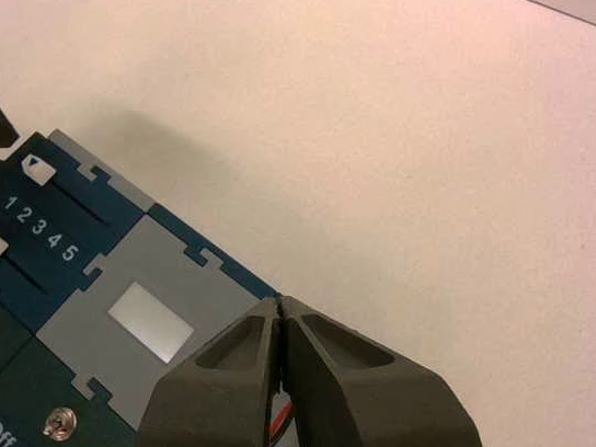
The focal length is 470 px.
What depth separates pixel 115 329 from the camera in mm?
262

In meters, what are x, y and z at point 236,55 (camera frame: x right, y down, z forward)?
(-0.062, -0.165, 0.456)

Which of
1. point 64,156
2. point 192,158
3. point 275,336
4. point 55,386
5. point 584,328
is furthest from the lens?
point 192,158

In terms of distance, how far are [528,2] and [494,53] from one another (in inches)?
2.96

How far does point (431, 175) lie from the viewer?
0.41m

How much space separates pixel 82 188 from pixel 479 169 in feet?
1.03

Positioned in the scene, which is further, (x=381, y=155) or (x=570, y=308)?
(x=381, y=155)

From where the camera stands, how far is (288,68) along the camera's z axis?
450 mm

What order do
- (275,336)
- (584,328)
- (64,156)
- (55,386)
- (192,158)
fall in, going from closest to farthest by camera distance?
(275,336) → (55,386) → (64,156) → (584,328) → (192,158)

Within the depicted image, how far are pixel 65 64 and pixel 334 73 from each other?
0.880 feet

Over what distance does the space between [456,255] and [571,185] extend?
0.385 ft

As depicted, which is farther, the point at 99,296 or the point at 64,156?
the point at 64,156

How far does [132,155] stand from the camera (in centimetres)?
40.7

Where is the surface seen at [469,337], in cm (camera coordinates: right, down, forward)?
(12.3, 8.4, 35.1)

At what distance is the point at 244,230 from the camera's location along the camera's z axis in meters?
0.38

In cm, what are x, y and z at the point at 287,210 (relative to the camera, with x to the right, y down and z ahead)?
(-1.0, -1.0, 38.8)

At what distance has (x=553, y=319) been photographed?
1.177 feet

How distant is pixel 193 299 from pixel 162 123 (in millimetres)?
214

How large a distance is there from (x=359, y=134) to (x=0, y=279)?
0.30 m

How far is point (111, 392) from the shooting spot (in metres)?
0.25

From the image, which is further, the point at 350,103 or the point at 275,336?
the point at 350,103

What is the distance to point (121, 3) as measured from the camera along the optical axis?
19.03 inches

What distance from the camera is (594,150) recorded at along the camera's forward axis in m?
0.42
